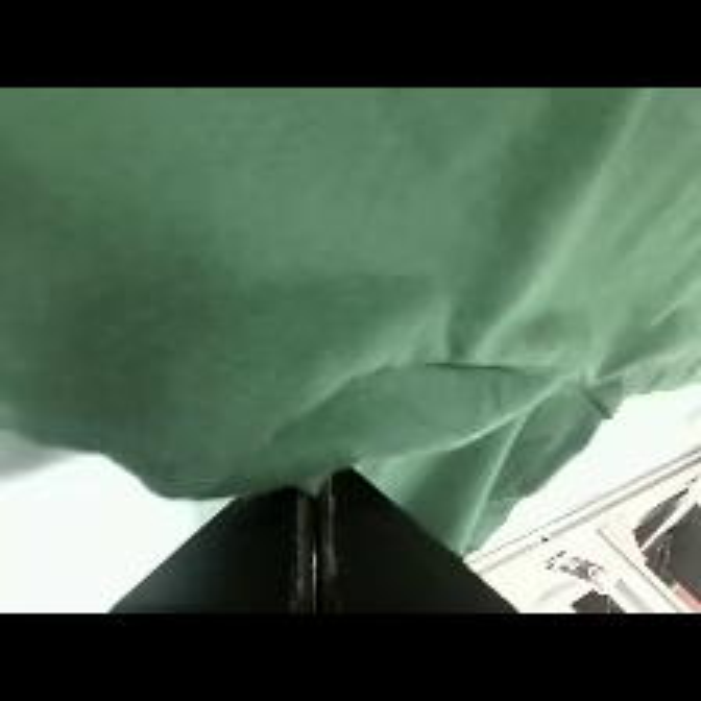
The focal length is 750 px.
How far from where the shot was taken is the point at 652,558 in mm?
633
